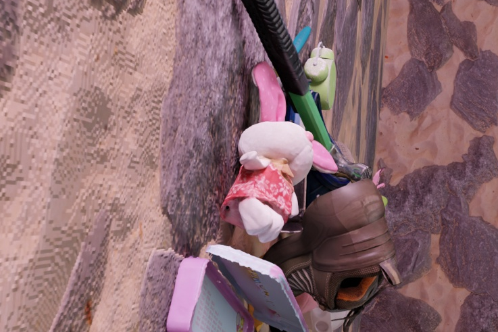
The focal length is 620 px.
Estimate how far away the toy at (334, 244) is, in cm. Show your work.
Endpoints: (352, 180), (352, 309)
True span ≈ 17.8 cm
Apparent span = 309 - 180 = 129 px
Distance from the camera = focal length × true span / apparent span = 620 × 17.8 / 129 = 85.6 cm
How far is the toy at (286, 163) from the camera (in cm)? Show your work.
Endpoints: (272, 67), (235, 225)
True span ≈ 17.0 cm
Apparent span = √((272 - 235)² + (225 - 67)²) = 162 px
Distance from the camera = focal length × true span / apparent span = 620 × 17.0 / 162 = 65.1 cm
